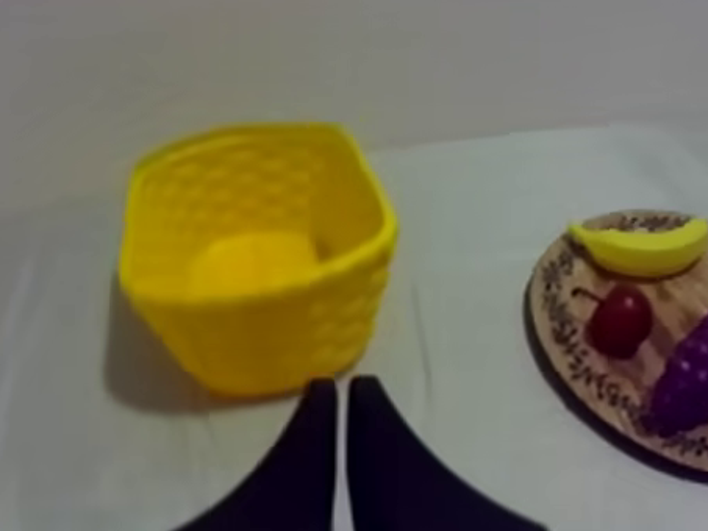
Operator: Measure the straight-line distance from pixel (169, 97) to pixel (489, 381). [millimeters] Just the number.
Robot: 458
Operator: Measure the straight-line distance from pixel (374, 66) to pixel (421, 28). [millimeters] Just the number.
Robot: 70
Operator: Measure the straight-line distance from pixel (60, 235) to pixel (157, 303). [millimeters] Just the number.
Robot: 349
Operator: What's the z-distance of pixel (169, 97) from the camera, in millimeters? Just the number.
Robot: 638
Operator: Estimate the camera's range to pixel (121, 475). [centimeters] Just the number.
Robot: 38.5
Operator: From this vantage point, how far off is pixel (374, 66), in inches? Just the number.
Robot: 26.4
